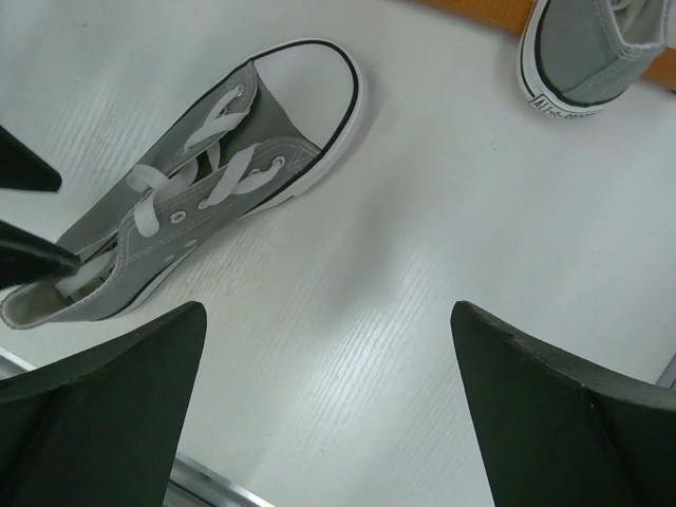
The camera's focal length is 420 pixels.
> From where the camera sits, does pixel [113, 295] lie nearer than pixel [548, 402]?
nope
> For this image, determine the depth of pixel [49, 463].
approx. 68 millimetres
> What's the camera depth reading for pixel [112, 185]?
approx. 294 millimetres
> Quick one: depth of pixel [421, 151]?
approx. 291 millimetres
> Please give distance of pixel [548, 402] from pixel [244, 285].
approx. 241 millimetres
> Along the viewing direction, how far away is pixel [451, 248]?
approx. 296 millimetres
> Let me check the distance from pixel [112, 185] to pixel [421, 151].
approx. 222 millimetres
> Work out how far pixel [244, 285] is from the camera's viewpoint.
approx. 298 millimetres
